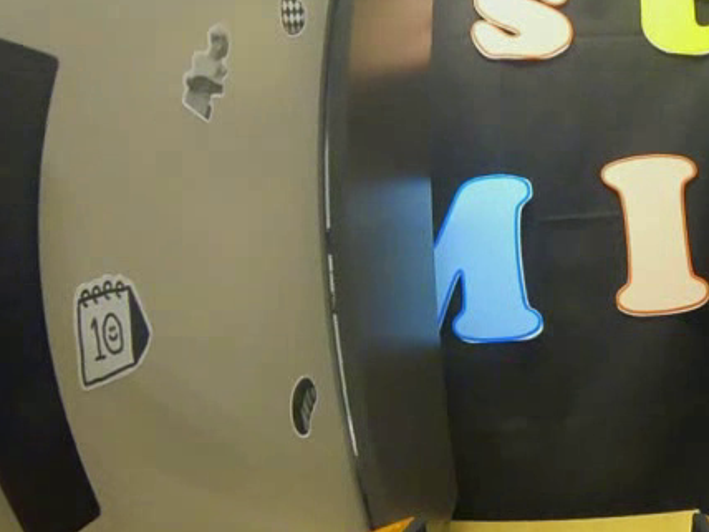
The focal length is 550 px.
### From where the camera is, is point (x=491, y=57) the more distant one compared to point (x=380, y=128)?
yes

### does point (x=396, y=262) sit closer to the lens than point (x=211, y=330) does
no

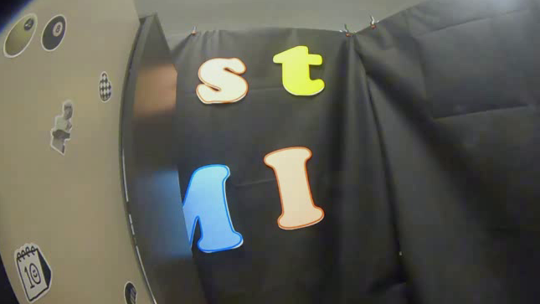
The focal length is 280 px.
### From where the camera is, is point (x=293, y=48) the more distant one compared to point (x=485, y=182)?
yes

### does point (x=408, y=244) sit closer to the lens than point (x=136, y=177) does
no

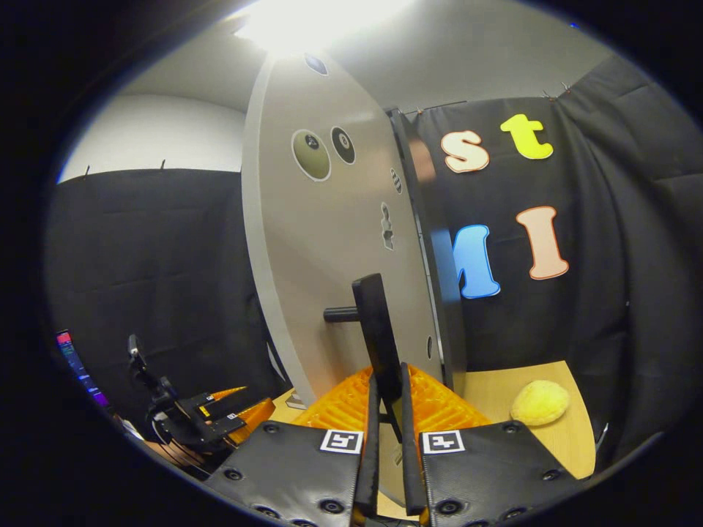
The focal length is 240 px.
### does the door at (x=332, y=249) sit closer to the lens than point (x=469, y=116) does
yes

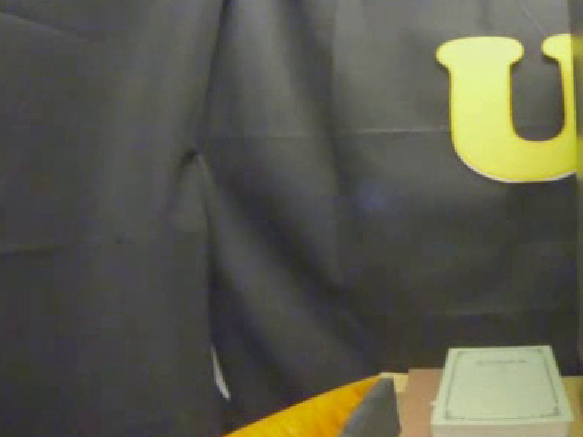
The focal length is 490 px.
### does point (x=161, y=128) sit closer to the lens than point (x=531, y=424) does
no

